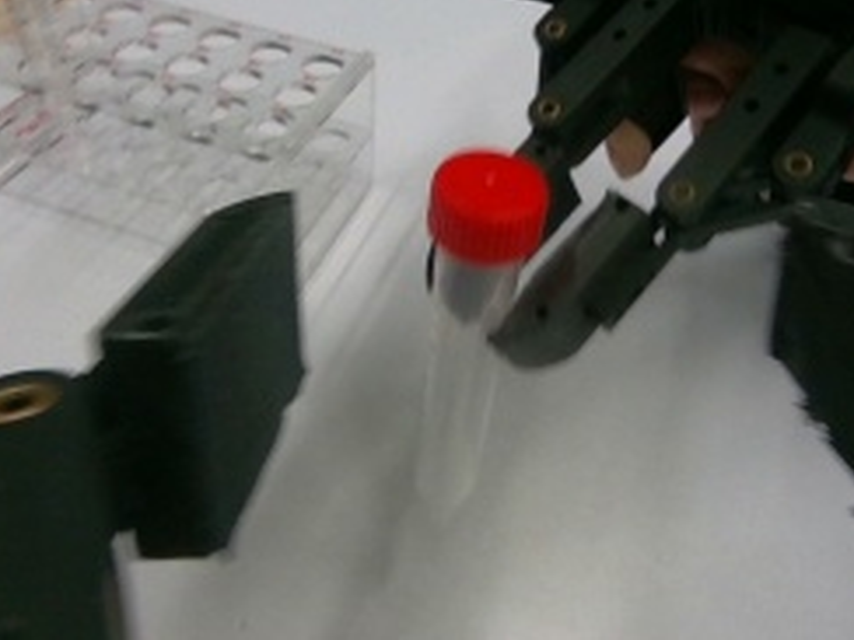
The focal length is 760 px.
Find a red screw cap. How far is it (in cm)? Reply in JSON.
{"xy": [491, 194], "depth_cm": 13.3}
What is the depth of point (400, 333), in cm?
30.4
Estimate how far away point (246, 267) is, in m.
0.08
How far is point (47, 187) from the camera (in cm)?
34.0
